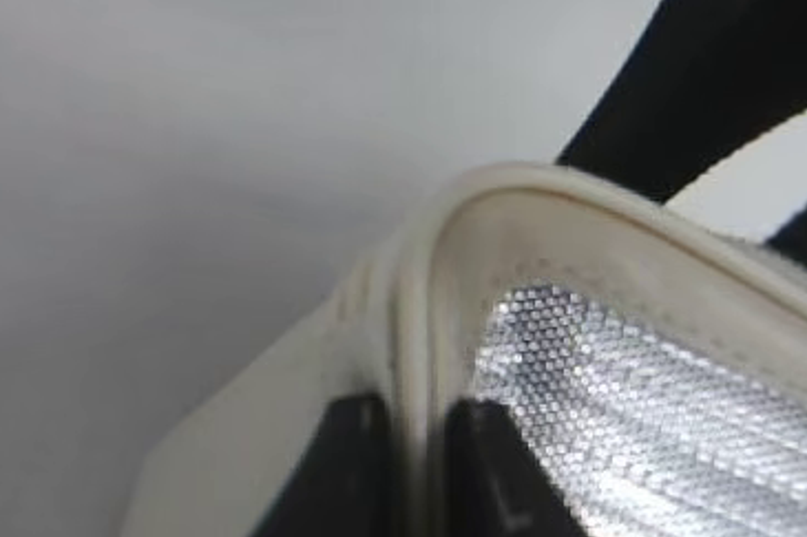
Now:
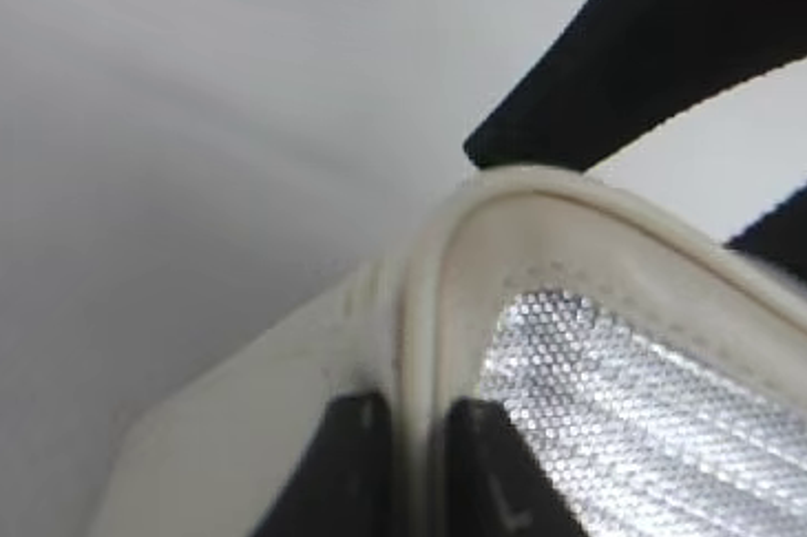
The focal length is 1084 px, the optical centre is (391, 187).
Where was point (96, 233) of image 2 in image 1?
[97, 269]
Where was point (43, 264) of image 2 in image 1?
[46, 304]
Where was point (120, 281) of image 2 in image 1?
[125, 316]
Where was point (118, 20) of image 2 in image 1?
[106, 57]
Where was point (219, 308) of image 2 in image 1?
[226, 335]
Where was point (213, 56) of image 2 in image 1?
[203, 84]
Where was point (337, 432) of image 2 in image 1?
on the gripper
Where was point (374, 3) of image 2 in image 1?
[362, 20]
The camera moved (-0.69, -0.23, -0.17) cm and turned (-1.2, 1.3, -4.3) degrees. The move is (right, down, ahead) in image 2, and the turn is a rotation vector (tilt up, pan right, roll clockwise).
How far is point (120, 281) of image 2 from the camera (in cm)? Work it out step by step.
Match in image 1: (125, 316)
Lens distortion: small
With the camera's turn undone = (125, 316) rotated by (1.2, -1.3, 4.3) degrees = (91, 272)
Disparity in x = 91 - 120 = -29 px
Pixels from centre = 91 - 391 = -300 px
Depth = (focal length × move right - pixels from centre × move ahead) / disparity = (1084 × (-0.69) - (-300) × (-0.17)) / (-29) = (-747.96 - 51) / (-29) = -798.96 / (-29) = 27.6 cm
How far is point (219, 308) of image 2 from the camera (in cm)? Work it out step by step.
Match in image 1: (226, 335)
Lens distortion: small
With the camera's turn undone = (226, 335) rotated by (1.2, -1.3, 4.3) degrees = (191, 299)
Disparity in x = 191 - 219 = -28 px
Pixels from centre = 191 - 391 = -200 px
Depth = (focal length × move right - pixels from centre × move ahead) / disparity = (1084 × (-0.69) - (-200) × (-0.17)) / (-28) = (-747.96 - 34) / (-28) = -781.96 / (-28) = 27.9 cm
